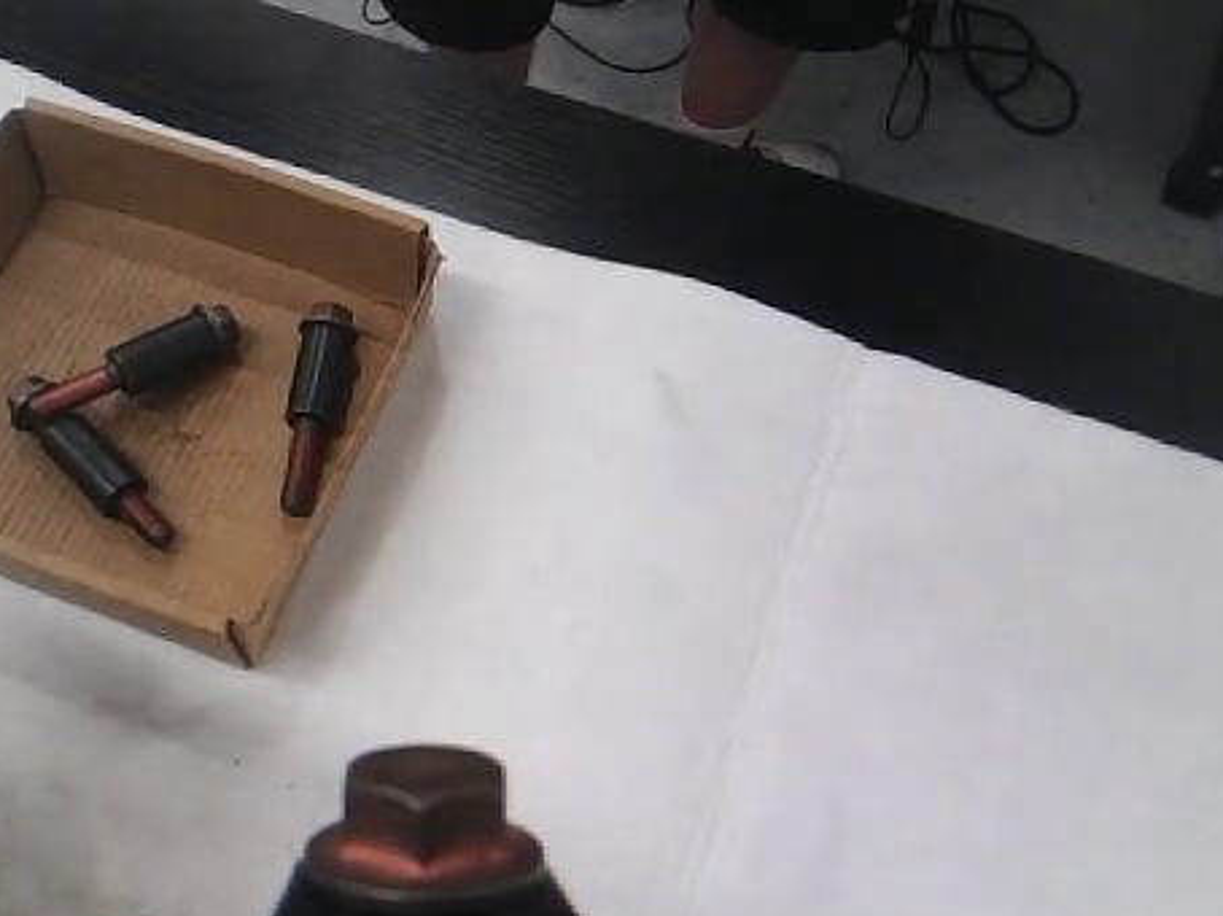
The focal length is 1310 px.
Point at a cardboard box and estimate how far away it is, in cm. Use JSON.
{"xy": [82, 230], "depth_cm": 47.7}
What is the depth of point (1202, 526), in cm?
42.8
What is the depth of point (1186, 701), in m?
0.407
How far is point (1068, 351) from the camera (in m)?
0.454
